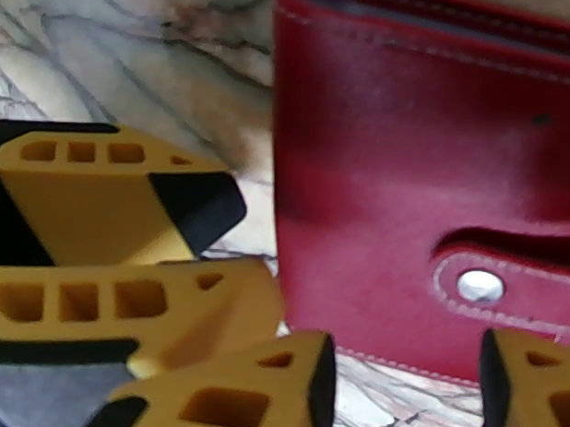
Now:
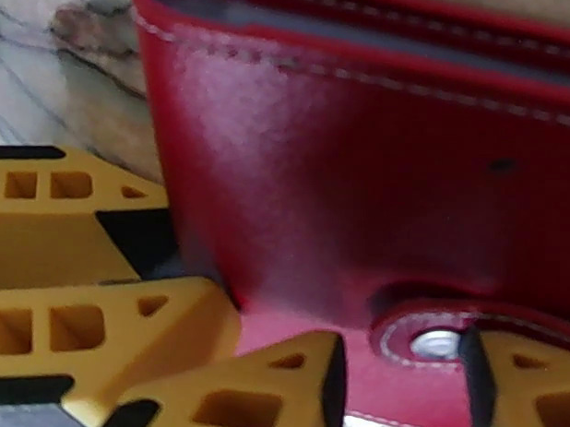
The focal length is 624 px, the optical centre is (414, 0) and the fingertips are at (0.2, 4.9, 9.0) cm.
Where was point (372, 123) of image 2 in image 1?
[449, 87]
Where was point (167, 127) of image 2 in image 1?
[291, 92]
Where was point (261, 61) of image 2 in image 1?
[373, 41]
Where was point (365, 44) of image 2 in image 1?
[448, 32]
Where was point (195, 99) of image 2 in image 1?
[318, 69]
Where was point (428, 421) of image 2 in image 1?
[466, 370]
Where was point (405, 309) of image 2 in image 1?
[455, 247]
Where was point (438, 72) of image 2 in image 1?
[500, 50]
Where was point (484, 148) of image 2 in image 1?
[528, 105]
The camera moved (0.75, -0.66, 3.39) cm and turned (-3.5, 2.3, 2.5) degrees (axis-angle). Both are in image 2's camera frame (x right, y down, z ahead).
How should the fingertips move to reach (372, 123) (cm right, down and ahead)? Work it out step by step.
Match in image 1: (449, 87)
Lens distortion: small
Without the rotation = (449, 87) rotated by (3.5, -2.3, -2.5) degrees = (427, 47)
Shift in y = 47 - 123 = -76 px
Pixels from centre = 47 - 0 = 47 px
Depth = (focal length × move down - pixels from centre × move ahead) / shift = (624 × (-0.66) - 47 × 3.39) / (-76) = (-411.84 - 159.33) / (-76) = -571.17 / (-76) = 7.5 cm
Right of the camera = (x - centre x) × depth / focal length = (372 - 414) × 7.5 / 624 = -0.5 cm
Down from the camera = (y - centre y) × depth / focal length = (123 - 0) × 7.5 / 624 = 1.5 cm
From the fingertips = (right, down, depth) - fingertips = (-0.5, 1.5, 7.5) - (0.2, 4.9, 9.0) = (-0.7, -3.4, -1.5) cm
Would the fingertips close on that exact spot? no
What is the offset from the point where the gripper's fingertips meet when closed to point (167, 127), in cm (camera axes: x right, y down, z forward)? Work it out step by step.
Match in image 1: (291, 92)
Lens distortion: too large to triangulate
Estimated depth ≈ 8.3 cm
Right of the camera ≈ -3.6 cm
Down from the camera ≈ 1.8 cm
From the fingertips = (right, down, depth) - fingertips = (-3.6, 1.8, 8.3) - (0.2, 4.9, 9.0) = (-3.8, -3.1, -0.7) cm
Would the fingertips close on that exact spot? no
